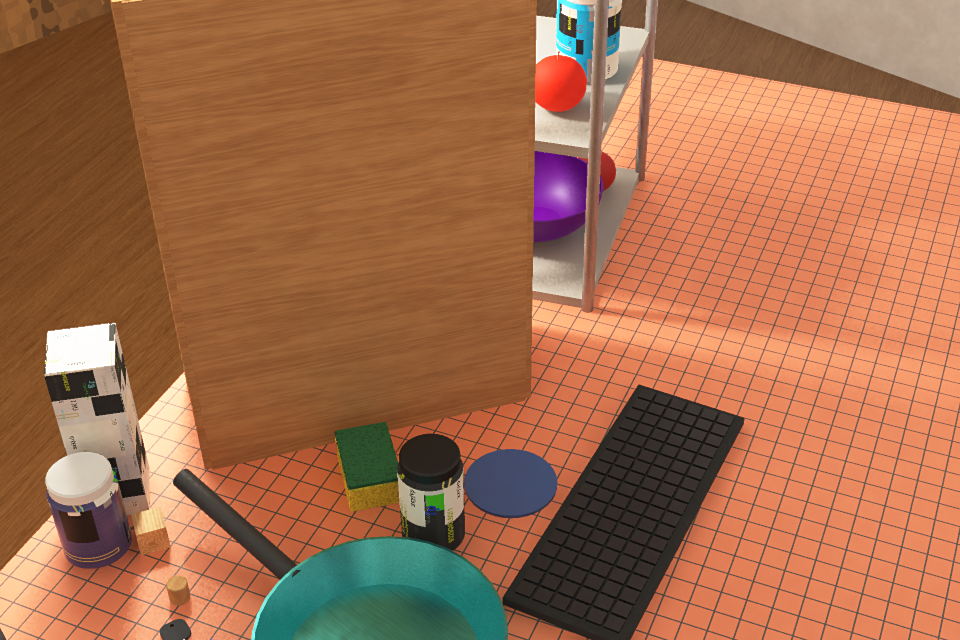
What's the camera's distance to the jar at x=432, y=490, in m? 1.30 meters.
Can you estimate how far the coaster at x=510, y=483 is from the jar at x=432, y=490, in m? 0.16 meters.
How far off is the cube at x=150, y=531 from whoever took this picture, in m? 1.36 meters.
Identify the one closer to the camera: the coaster at x=510, y=483 or point x=548, y=274. The coaster at x=510, y=483.
Need depth of the keyboard at x=625, y=517 from the camera. I need it in m. 1.38 meters.
